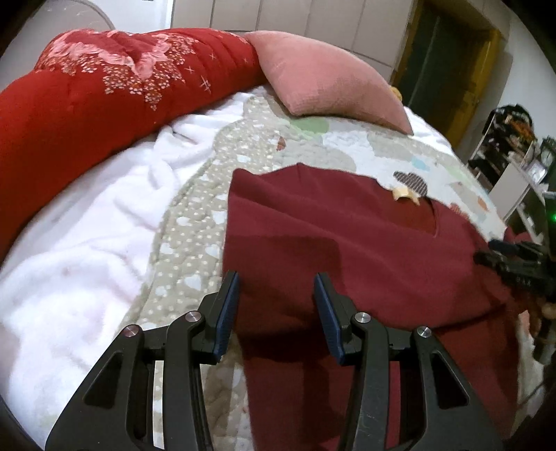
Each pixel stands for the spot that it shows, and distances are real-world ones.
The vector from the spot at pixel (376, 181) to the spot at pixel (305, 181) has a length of 11.6 cm.
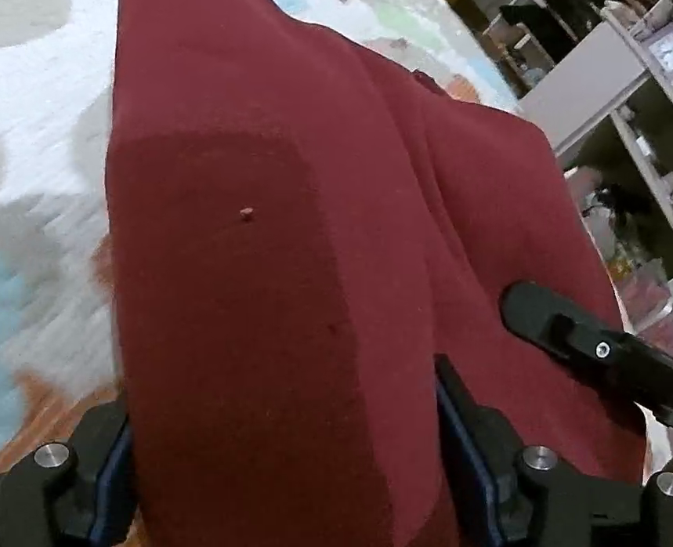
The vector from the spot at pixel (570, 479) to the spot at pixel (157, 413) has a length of 7.8 cm.
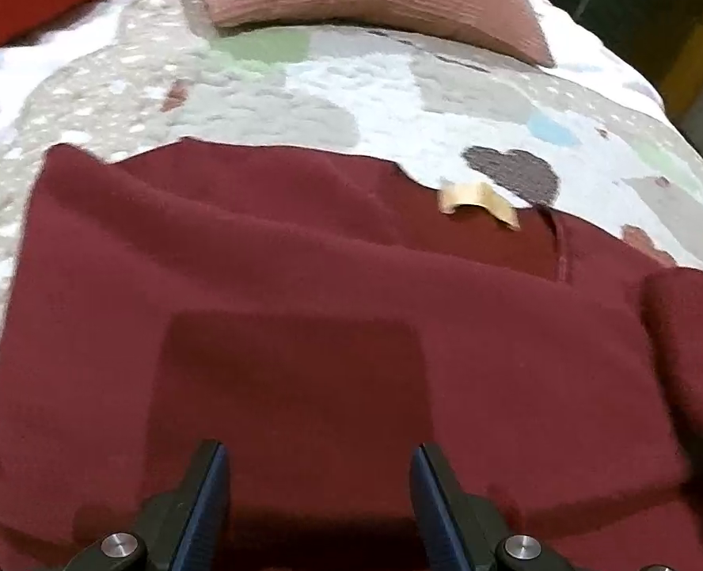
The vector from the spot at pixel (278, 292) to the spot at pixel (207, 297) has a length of 2.6 cm.
